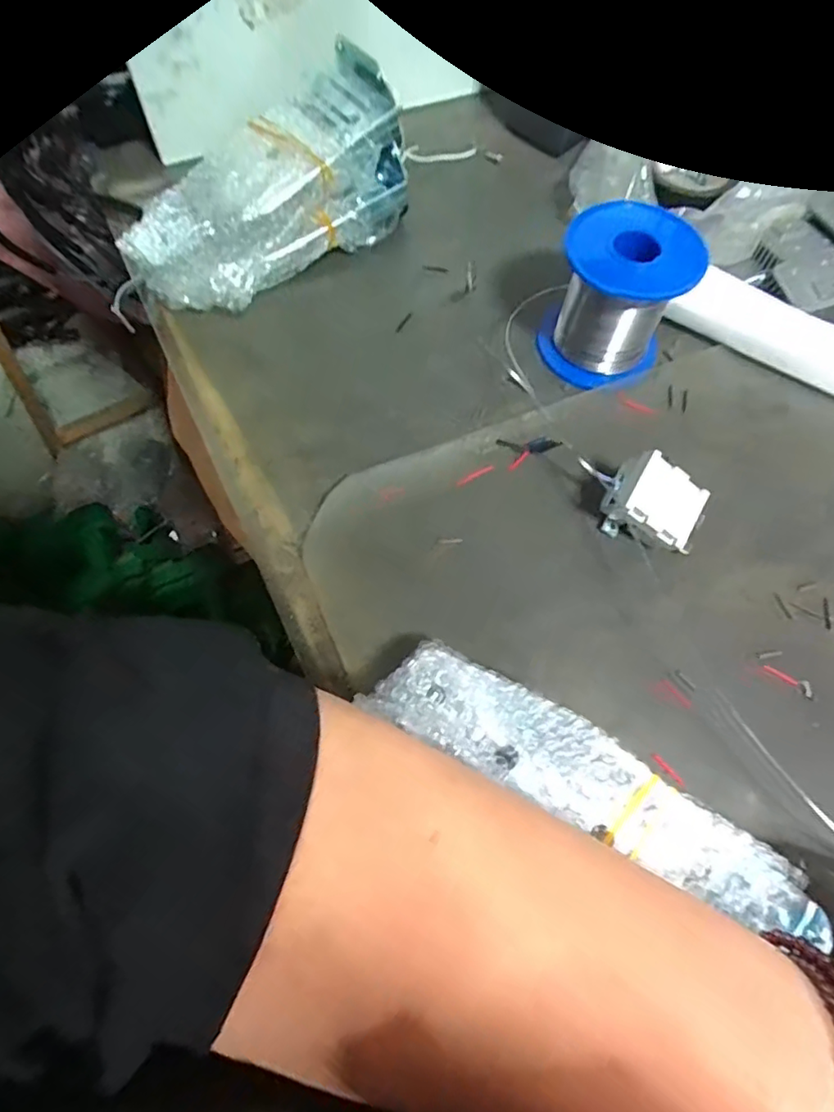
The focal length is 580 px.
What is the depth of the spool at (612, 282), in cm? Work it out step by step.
Edges: (661, 207), (562, 381)
Actual size ≈ 10.2 cm
Size in the image = sqrt((661 - 562)^2 + (381 - 207)^2) = 200 px
Depth = focal length * actual size / size in the image = 580 * 10.2 / 200 = 29.6 cm
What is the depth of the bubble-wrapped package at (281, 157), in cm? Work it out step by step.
Edges: (118, 294), (380, 67)
Actual size ≈ 19.5 cm
Size in the image = sqrt((380 - 118)^2 + (294 - 67)^2) = 347 px
Depth = focal length * actual size / size in the image = 580 * 19.5 / 347 = 32.6 cm
